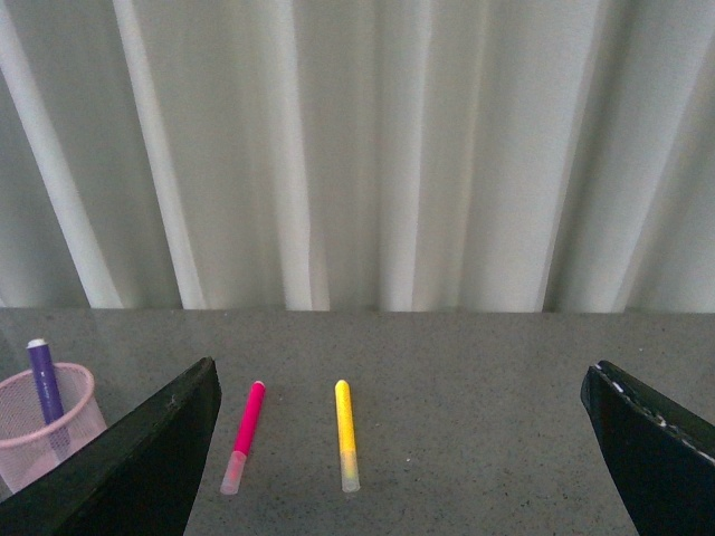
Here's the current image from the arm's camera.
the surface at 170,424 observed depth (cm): 7.8
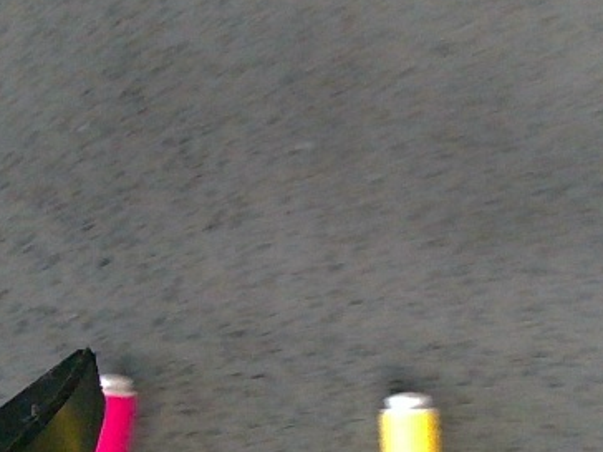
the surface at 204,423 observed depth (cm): 21.1
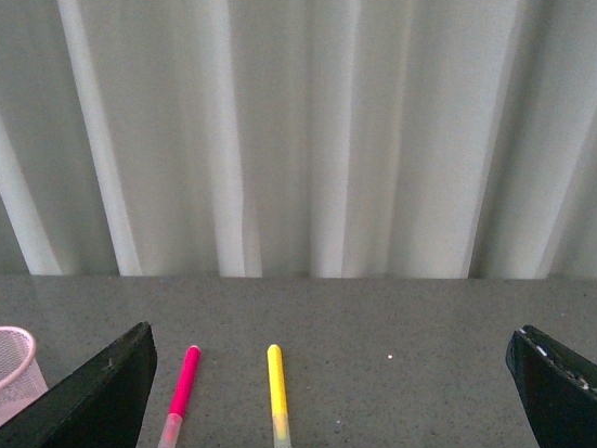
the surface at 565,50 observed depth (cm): 51.9
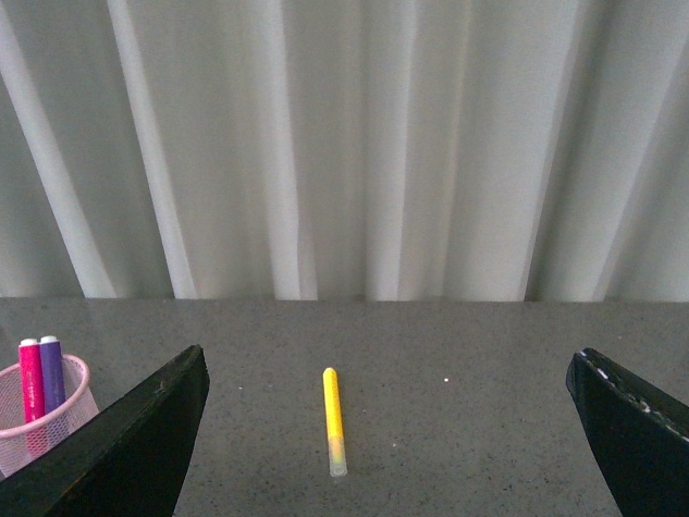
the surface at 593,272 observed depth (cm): 61.9
